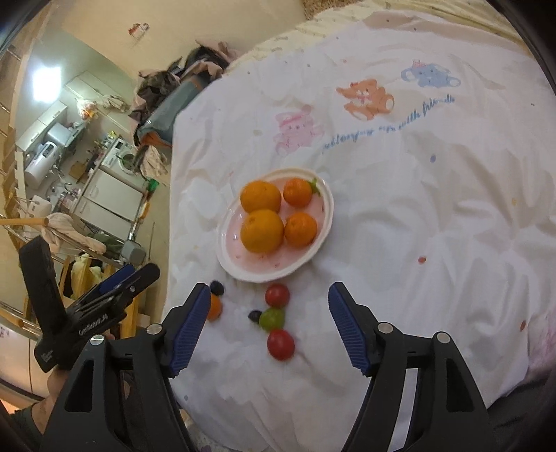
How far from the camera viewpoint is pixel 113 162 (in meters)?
2.135

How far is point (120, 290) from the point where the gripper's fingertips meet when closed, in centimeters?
13.2

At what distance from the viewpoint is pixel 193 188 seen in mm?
494

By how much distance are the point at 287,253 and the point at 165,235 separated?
5.339ft

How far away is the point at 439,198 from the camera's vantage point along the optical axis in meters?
0.195

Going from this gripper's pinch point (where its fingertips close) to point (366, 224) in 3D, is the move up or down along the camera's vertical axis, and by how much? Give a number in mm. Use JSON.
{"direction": "up", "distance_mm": 45}

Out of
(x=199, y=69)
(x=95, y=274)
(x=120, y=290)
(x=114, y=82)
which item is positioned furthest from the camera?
(x=114, y=82)

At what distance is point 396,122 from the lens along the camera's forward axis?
0.271 meters

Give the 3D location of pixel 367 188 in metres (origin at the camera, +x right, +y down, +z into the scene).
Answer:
(0.130, -0.057, 0.259)

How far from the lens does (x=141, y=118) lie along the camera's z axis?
0.776 metres

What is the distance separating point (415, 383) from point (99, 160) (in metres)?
3.278

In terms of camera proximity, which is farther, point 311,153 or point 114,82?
point 114,82

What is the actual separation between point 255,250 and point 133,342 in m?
0.229

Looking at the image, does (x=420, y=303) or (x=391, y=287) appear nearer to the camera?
(x=420, y=303)

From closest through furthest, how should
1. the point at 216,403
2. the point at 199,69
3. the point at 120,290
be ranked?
the point at 120,290 → the point at 216,403 → the point at 199,69

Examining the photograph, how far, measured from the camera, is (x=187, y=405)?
24.4 cm

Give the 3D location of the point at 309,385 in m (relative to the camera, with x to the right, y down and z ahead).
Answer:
(0.044, 0.167, 0.185)

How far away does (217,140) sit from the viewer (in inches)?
21.37

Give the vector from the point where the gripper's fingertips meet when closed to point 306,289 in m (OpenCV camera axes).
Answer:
(0.045, 0.036, 0.128)

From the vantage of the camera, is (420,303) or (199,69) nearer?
(420,303)

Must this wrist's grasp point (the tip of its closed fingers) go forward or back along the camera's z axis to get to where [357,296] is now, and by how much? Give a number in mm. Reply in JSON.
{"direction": "forward", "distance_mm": 78}

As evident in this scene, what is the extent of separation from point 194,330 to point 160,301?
151.1 centimetres

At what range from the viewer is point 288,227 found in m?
0.281

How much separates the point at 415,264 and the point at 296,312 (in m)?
0.150

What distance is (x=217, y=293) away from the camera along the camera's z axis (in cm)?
31.8

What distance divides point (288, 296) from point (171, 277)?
0.259m

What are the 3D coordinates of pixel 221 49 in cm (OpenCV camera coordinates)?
(-30.8, -115.8, 97.6)
